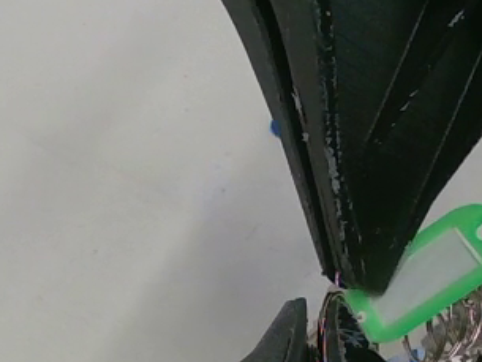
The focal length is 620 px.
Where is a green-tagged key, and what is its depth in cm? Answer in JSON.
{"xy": [468, 245], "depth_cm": 15.6}
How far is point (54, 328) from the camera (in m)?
0.348
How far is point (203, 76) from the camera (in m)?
0.428
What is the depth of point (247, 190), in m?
0.379
